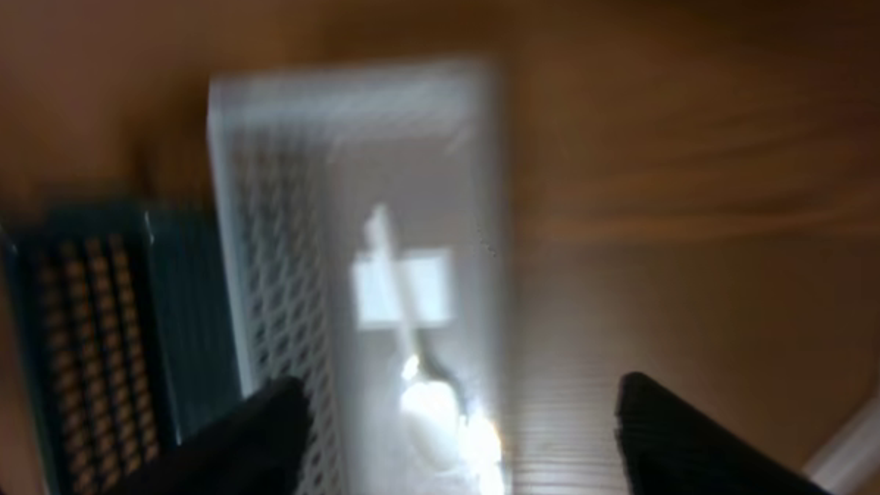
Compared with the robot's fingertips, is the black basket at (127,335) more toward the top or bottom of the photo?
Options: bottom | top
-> top
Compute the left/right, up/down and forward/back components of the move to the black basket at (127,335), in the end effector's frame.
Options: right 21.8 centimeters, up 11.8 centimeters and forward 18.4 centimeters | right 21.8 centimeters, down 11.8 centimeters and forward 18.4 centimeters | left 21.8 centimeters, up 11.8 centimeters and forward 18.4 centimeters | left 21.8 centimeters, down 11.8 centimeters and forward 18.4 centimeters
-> left 21.8 centimeters, down 11.8 centimeters and forward 18.4 centimeters
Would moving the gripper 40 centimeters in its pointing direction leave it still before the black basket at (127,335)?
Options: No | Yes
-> No
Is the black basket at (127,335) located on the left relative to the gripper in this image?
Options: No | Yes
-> Yes
